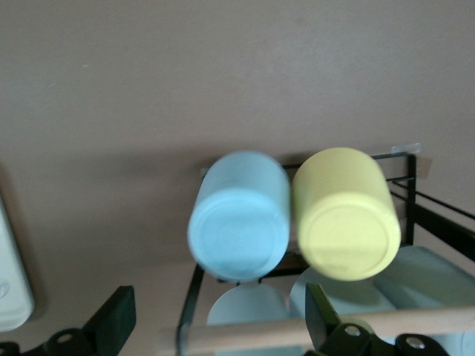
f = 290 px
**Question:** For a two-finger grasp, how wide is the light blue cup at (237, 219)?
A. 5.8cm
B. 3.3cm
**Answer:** A

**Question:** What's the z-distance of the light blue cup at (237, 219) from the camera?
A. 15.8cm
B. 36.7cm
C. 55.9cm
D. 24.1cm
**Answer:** A

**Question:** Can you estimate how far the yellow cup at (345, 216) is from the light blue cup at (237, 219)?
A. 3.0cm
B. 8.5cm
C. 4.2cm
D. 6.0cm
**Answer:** D

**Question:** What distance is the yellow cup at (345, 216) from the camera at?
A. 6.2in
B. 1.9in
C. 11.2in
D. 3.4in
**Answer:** A

